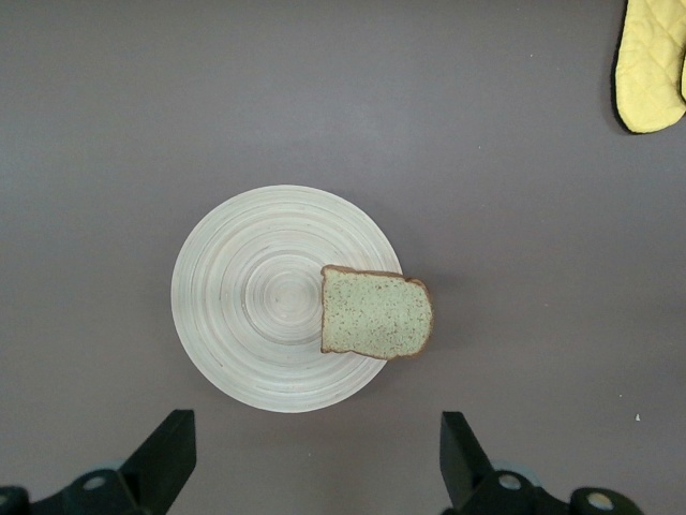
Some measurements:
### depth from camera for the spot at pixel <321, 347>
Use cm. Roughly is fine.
56 cm

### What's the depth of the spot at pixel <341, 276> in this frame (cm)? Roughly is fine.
52 cm

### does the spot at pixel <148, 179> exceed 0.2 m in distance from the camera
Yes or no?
yes

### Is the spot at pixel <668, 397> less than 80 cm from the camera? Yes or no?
yes

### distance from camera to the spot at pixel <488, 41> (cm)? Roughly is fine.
52 cm

